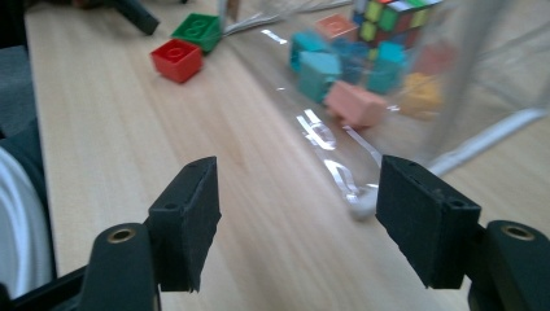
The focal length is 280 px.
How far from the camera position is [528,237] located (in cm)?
6.1

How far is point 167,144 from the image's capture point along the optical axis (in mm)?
212

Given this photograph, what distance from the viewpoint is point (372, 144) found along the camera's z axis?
216 millimetres

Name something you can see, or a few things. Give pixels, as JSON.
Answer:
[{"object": "bag", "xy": [402, 83]}]

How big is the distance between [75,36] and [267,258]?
1.027 feet

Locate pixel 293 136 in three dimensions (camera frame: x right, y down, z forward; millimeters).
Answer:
(15, -15, 219)

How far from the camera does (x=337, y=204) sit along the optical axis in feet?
0.604

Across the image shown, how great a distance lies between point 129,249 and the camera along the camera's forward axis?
0.060 m

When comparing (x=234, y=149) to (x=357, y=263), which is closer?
(x=357, y=263)

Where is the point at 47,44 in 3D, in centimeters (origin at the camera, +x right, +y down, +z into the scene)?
(-23.5, -11.6, 29.1)

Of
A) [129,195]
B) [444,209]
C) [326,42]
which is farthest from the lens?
[326,42]

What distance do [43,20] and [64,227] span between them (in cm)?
28.3

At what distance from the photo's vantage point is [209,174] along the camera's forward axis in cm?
8.6

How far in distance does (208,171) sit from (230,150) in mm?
123

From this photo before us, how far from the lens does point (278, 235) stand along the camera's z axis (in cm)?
17.1

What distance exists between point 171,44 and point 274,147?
0.143 meters

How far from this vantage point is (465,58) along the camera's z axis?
0.302 ft
